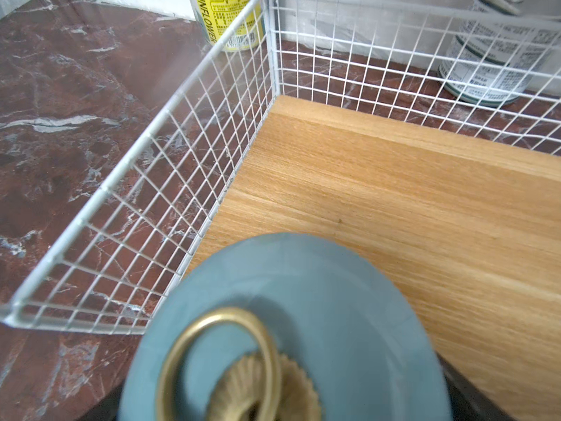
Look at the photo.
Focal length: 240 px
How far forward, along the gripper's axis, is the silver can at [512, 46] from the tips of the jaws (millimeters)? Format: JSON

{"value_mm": 144}

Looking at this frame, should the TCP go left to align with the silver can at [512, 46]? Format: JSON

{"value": false}

